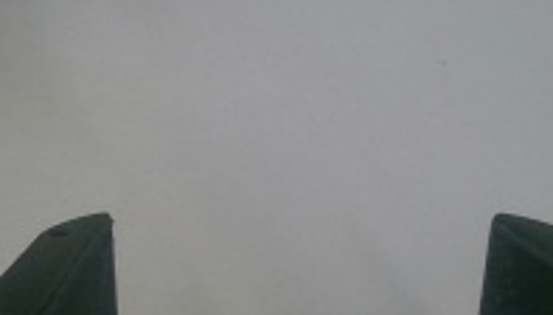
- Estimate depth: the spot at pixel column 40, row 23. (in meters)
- 0.278 meters
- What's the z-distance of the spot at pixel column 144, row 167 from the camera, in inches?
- 9.1 inches
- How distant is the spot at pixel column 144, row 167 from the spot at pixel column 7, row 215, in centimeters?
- 5.3 centimeters
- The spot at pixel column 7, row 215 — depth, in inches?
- 8.2 inches
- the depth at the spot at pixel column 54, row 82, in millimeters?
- 254 millimeters
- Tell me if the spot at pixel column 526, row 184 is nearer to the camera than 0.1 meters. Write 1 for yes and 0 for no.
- 0
